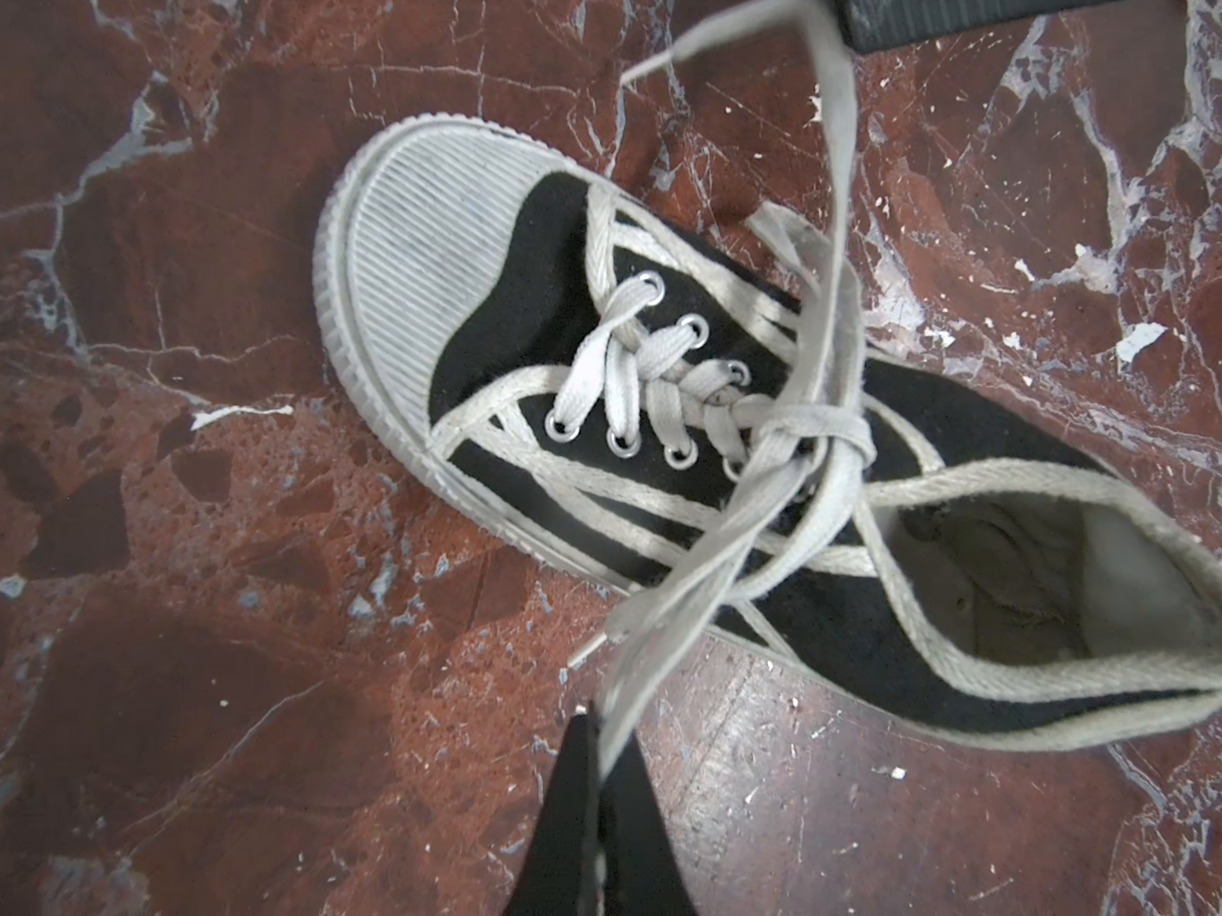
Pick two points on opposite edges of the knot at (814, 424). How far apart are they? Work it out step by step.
Real span ≈ 2.1 cm
Edge pixels: (770, 410), (873, 443)
Span in the image = √((873 - 770)² + (443 - 410)²) = 108 px
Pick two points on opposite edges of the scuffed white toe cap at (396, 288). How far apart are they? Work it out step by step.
Real span ≈ 7.3 cm
Edge pixels: (342, 380), (494, 124)
Span in the image = √((494 - 342)² + (380 - 124)²) = 298 px
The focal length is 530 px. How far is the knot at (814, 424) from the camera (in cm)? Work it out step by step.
Distance = focal length · real span / span in the image = 530 · 2.1 / 108 = 10.3 cm
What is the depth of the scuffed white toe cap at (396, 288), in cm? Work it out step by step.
Distance = focal length · real span / span in the image = 530 · 7.3 / 298 = 13.0 cm
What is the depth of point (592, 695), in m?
0.166
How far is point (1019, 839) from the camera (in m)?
0.189
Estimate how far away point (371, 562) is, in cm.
15.8
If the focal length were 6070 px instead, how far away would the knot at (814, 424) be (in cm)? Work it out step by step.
Distance = focal length · real span / span in the image = 6070 · 2.1 / 108 = 118.0 cm
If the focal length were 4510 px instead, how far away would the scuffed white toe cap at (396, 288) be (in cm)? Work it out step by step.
Distance = focal length · real span / span in the image = 4510 · 7.3 / 298 = 110.5 cm
